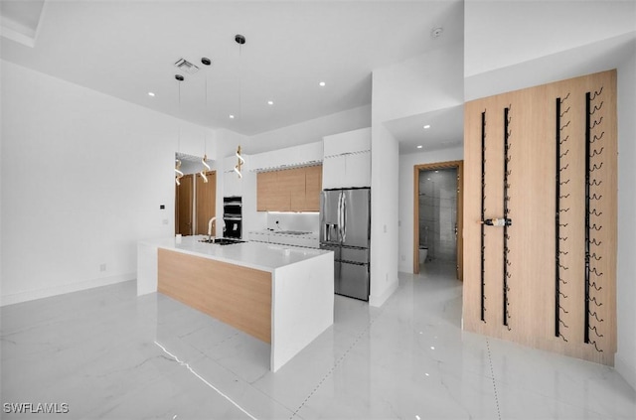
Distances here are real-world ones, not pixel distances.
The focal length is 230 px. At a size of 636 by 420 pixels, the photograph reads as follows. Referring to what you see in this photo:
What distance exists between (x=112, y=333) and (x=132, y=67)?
3330 mm

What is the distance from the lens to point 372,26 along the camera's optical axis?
2445 mm

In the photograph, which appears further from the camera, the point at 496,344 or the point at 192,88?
the point at 192,88

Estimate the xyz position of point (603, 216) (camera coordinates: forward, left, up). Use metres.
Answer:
(1.99, -2.42, -0.06)

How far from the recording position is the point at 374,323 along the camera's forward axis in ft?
9.03

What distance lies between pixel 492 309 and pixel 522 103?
2093 mm

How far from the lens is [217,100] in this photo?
414cm

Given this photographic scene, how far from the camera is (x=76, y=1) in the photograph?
2.19 metres

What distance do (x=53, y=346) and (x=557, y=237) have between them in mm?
4800

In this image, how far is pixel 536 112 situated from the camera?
2.25m

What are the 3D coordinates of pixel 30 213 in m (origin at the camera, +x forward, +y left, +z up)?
(3.31, 4.06, -0.06)

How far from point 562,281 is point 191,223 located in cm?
712

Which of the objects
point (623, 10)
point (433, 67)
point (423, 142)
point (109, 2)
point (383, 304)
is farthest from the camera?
point (423, 142)

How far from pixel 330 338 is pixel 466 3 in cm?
339

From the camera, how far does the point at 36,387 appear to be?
1.69 m

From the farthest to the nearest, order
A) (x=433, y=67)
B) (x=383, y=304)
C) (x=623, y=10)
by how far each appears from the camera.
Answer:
(x=383, y=304) → (x=433, y=67) → (x=623, y=10)

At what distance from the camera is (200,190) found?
6.29m

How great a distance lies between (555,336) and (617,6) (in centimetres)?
265

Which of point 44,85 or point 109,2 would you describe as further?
point 44,85

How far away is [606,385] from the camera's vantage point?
5.76 ft

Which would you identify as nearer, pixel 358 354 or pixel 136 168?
pixel 358 354

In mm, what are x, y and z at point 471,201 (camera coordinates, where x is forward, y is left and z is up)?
(2541, -1663, 97)

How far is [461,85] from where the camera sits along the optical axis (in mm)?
2635
